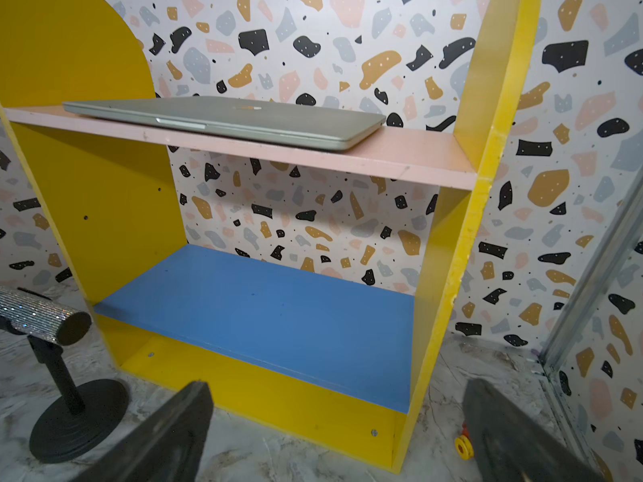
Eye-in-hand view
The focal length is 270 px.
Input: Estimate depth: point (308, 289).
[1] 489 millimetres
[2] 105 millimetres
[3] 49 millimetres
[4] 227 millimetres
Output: 1
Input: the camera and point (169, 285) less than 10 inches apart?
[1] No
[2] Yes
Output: 1
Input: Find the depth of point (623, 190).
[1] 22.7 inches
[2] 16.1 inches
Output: 2
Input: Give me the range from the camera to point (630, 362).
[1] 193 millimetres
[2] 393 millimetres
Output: 2
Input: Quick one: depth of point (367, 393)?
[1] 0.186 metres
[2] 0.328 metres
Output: 2
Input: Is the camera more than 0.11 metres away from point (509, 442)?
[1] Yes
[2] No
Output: 2
